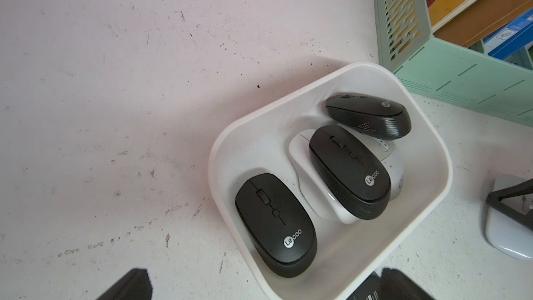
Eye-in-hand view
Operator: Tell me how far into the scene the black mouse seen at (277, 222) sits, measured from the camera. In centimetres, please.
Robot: 23.1
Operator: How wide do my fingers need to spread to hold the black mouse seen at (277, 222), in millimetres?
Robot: 58
